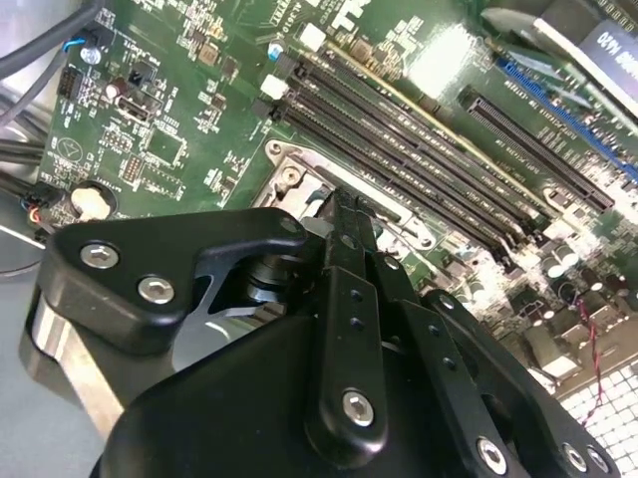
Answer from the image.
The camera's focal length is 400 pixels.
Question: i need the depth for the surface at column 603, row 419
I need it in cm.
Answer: Approximately 20.3 cm

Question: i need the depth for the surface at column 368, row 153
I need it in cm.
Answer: Approximately 18.6 cm

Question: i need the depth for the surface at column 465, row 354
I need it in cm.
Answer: Approximately 10.4 cm

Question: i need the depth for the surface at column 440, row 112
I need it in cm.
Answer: Approximately 17.4 cm

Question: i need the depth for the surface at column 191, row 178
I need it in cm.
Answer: Approximately 19.9 cm

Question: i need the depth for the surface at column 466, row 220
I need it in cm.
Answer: Approximately 20.4 cm

